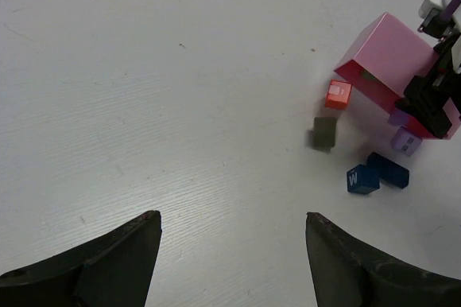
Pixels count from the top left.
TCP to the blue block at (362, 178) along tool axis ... 17.8cm.
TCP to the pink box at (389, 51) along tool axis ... 28.4cm.
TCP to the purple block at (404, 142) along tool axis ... 25.2cm.
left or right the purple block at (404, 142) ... Right.
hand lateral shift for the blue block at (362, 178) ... Right by 15.8cm.
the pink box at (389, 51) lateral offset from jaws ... Right by 18.2cm.
